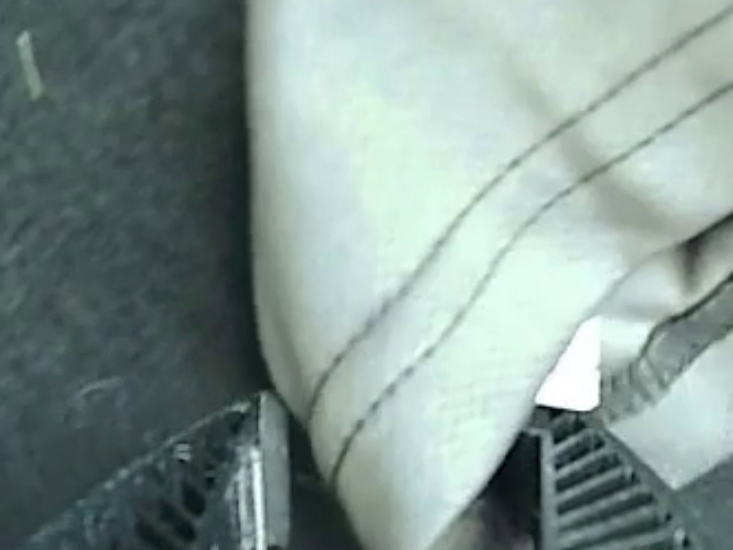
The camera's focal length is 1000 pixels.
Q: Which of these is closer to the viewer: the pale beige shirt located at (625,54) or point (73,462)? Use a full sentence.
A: Weighing the pale beige shirt located at (625,54) against point (73,462) for camera distance, the nearer is the pale beige shirt located at (625,54).
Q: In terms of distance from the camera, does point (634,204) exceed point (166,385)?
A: no
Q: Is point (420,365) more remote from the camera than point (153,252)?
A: no
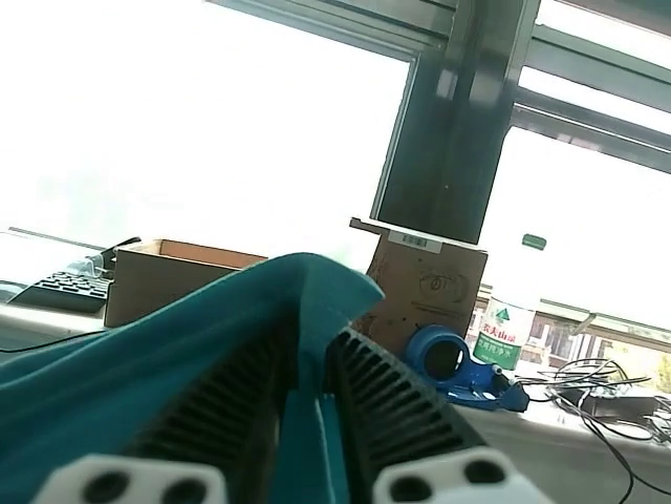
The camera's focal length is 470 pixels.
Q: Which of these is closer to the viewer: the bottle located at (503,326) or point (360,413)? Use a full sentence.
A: Weighing the bottle located at (503,326) against point (360,413) for camera distance, the nearer is point (360,413).
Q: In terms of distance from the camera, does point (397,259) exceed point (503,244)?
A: no
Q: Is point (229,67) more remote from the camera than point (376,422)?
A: yes
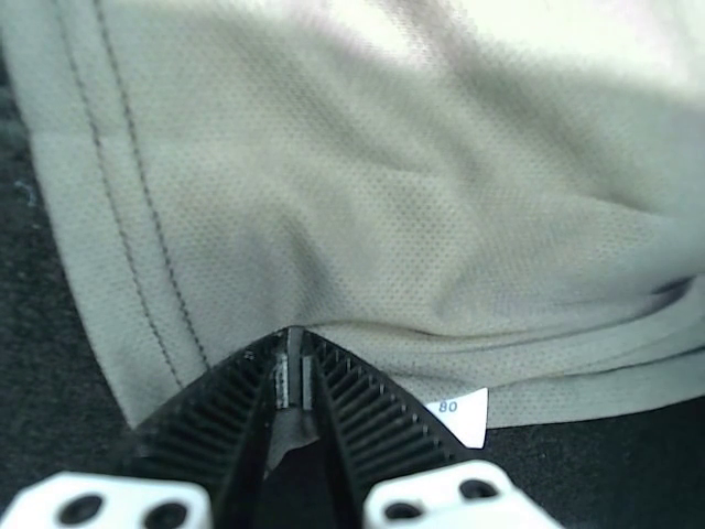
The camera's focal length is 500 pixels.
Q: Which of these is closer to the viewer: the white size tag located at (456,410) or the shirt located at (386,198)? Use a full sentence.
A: Weighing the white size tag located at (456,410) against the shirt located at (386,198) for camera distance, the nearer is the shirt.
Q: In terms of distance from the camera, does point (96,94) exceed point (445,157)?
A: no
